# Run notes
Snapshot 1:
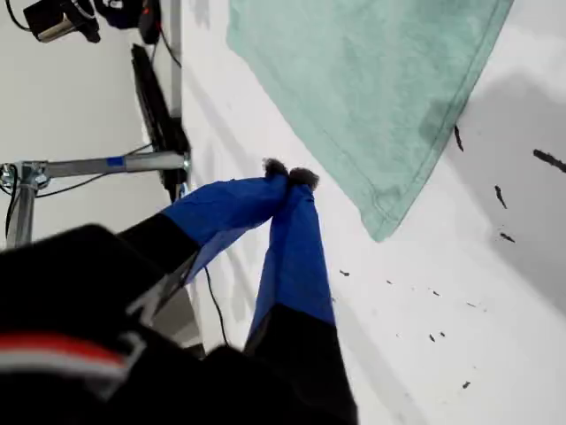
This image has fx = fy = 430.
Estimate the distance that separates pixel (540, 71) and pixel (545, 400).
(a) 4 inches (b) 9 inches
a

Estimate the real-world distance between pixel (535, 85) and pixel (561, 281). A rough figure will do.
2 inches

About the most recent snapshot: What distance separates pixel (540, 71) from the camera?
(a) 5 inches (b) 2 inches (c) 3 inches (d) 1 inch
a

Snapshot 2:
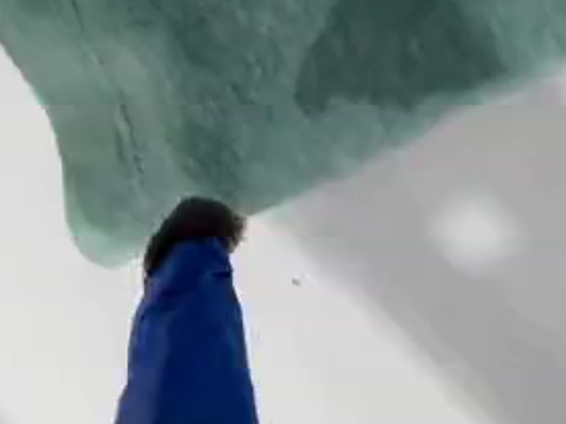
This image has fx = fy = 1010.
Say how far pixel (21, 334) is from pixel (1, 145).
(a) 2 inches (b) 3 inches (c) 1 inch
a

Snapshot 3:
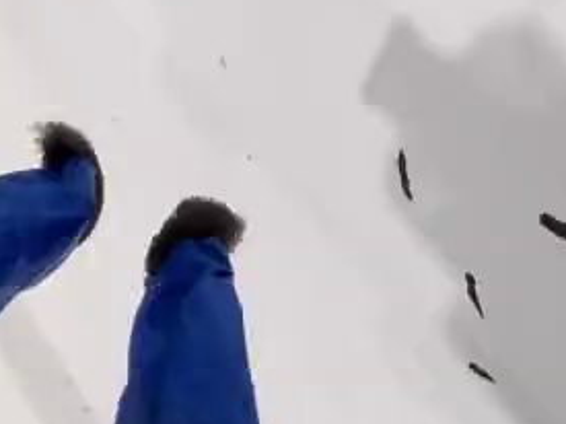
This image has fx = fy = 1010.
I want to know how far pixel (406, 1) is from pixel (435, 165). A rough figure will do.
1 inch

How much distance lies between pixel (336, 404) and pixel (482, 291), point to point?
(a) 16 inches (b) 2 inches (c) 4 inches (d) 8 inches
b

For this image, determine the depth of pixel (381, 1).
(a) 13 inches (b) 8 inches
b

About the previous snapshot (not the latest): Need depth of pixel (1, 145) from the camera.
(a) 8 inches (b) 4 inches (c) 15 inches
a

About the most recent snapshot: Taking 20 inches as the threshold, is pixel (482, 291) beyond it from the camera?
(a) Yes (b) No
b

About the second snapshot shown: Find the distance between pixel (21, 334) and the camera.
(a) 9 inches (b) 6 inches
a

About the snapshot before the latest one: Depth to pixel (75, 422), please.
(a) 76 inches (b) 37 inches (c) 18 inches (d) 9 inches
d

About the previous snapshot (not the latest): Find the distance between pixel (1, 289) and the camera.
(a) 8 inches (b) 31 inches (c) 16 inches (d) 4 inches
a

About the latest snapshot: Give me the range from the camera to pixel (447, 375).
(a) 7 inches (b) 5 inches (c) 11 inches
a

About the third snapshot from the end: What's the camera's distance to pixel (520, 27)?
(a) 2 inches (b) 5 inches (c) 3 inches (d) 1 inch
b

